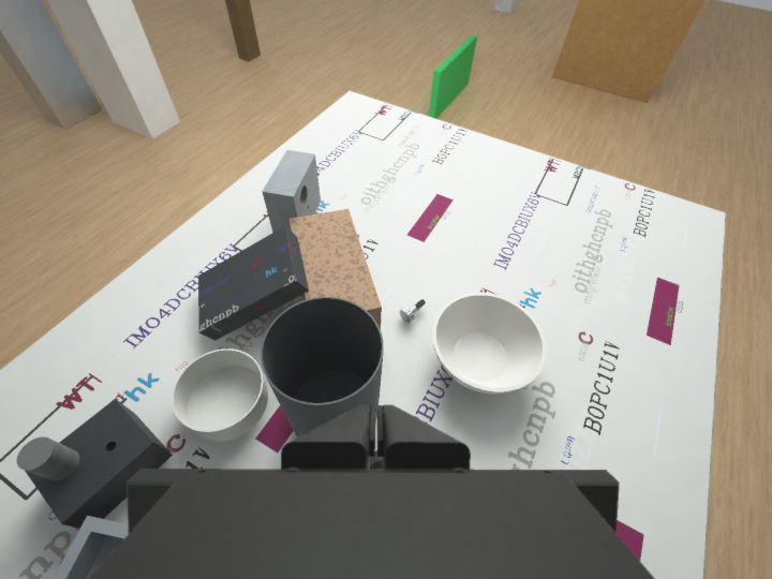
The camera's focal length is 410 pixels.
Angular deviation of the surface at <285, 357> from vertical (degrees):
1
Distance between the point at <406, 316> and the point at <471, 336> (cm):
5.9
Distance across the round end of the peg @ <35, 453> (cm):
1.9
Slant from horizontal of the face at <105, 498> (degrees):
90
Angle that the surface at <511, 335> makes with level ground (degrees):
52
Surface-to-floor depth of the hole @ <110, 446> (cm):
0.5
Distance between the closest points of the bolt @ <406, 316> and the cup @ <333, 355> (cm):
6.6
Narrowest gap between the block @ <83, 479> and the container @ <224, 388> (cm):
1.9
